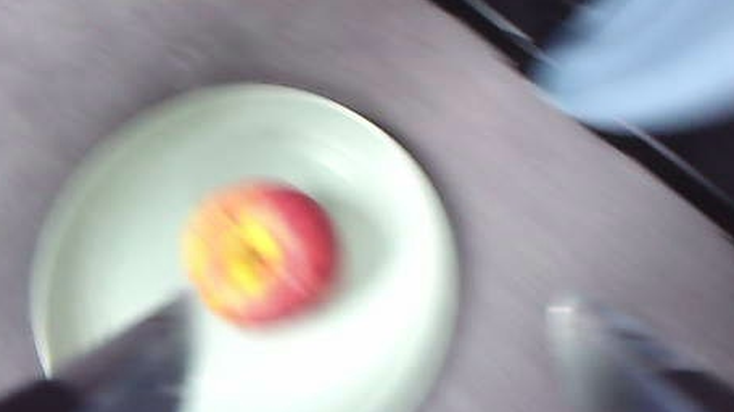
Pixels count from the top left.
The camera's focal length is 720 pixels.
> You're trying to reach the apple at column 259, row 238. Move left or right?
left
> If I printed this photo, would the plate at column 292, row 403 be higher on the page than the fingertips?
no
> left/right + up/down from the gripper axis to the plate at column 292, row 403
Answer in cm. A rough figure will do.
left 4 centimeters / down 16 centimeters
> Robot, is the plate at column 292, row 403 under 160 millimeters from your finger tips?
no
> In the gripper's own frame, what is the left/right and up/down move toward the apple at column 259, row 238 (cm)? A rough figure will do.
left 5 centimeters / down 8 centimeters
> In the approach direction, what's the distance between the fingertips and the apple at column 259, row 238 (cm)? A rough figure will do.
18 centimeters
